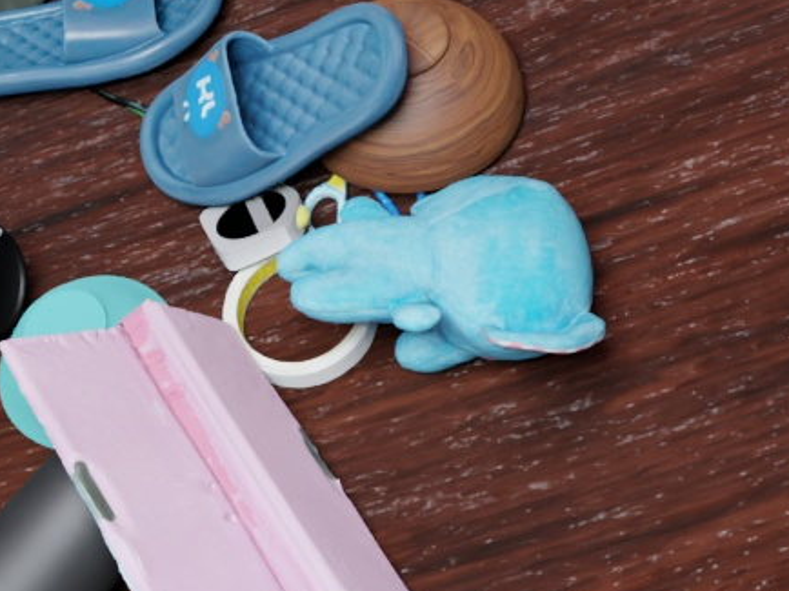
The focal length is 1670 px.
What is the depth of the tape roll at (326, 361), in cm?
102.0
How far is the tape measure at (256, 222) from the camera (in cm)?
105.4
